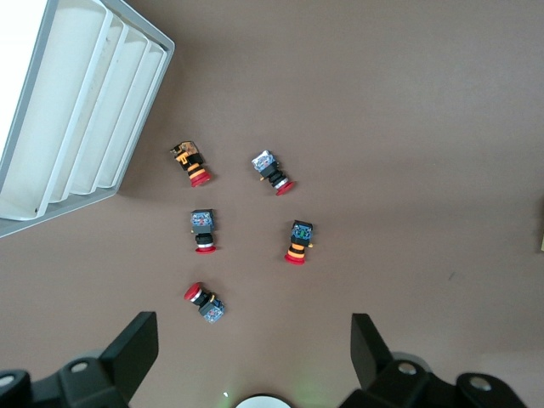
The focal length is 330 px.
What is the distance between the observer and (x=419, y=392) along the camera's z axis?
94mm

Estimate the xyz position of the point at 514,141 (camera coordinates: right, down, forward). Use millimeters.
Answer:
(420, -116, 571)

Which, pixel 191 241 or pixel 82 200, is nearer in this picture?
pixel 82 200

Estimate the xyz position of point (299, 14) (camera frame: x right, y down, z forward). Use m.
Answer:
(0.041, -0.314, 0.533)

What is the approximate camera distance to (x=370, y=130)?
57.2 cm

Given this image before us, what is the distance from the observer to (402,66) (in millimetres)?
547

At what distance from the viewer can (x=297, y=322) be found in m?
0.657

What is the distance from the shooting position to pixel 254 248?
0.625 meters

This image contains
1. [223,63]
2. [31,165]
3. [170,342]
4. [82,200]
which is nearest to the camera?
[31,165]

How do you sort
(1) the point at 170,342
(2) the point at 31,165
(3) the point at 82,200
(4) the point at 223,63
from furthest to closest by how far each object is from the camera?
(1) the point at 170,342
(4) the point at 223,63
(3) the point at 82,200
(2) the point at 31,165

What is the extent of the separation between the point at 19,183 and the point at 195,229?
0.915 ft

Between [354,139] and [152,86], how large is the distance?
0.354m

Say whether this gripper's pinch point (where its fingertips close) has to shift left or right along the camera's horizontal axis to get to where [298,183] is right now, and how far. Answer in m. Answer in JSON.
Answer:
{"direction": "right", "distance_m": 0.054}

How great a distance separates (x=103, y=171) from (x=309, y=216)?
0.359 meters

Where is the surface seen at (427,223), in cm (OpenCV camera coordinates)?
(28.2, 3.0, 60.7)

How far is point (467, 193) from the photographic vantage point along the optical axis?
0.593 m

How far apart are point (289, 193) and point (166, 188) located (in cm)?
22.6

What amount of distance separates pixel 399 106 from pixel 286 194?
0.247m

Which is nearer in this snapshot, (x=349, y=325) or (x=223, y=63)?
(x=223, y=63)

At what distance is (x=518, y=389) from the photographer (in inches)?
26.83

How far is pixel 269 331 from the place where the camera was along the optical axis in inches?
26.11

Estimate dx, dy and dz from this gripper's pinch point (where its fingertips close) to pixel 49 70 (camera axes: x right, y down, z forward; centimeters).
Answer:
(-20.8, -19.6, 15.3)

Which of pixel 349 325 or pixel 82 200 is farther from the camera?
pixel 349 325

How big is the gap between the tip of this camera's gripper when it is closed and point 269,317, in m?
0.516

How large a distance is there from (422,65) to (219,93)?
0.343 meters

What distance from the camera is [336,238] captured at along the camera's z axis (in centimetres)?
61.7

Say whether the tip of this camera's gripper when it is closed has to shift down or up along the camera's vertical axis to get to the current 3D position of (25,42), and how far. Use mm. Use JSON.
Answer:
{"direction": "up", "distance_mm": 206}
